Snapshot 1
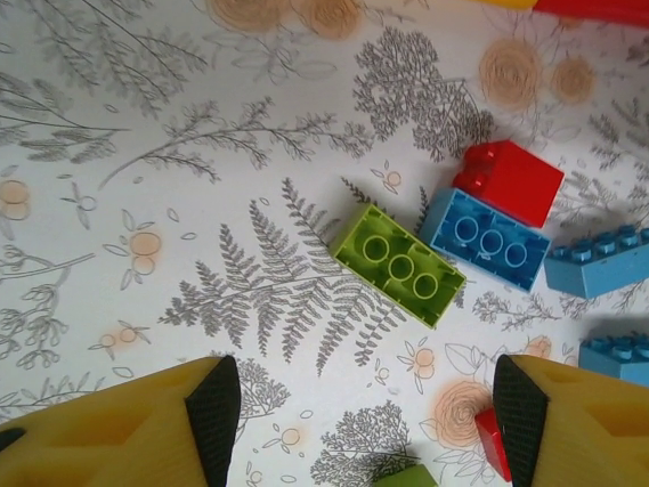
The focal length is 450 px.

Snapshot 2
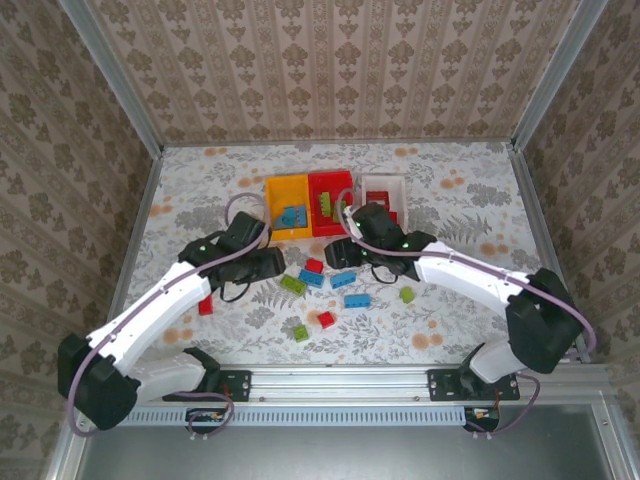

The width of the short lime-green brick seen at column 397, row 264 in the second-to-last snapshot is 3.0 cm.
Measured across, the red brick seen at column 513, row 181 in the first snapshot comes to 3.3 cm.
